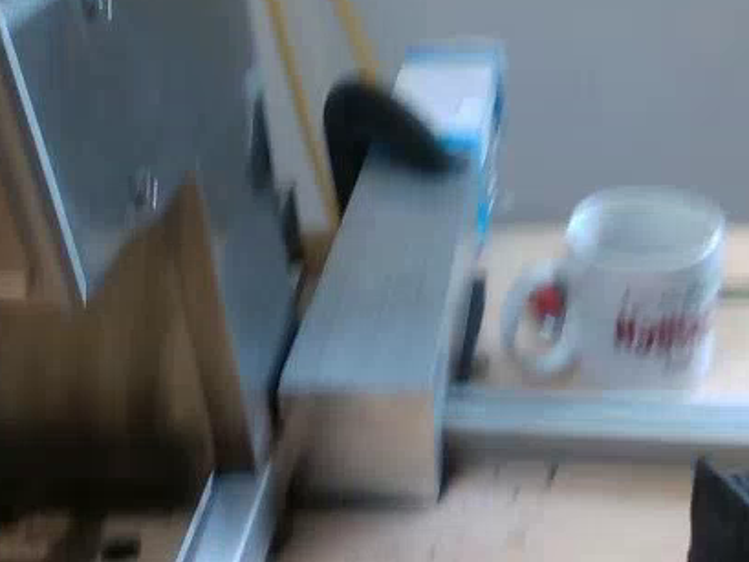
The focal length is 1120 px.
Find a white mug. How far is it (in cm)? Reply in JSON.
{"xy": [636, 275], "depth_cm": 59.7}
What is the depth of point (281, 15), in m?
1.292
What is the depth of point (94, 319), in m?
0.517
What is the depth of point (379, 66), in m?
1.313
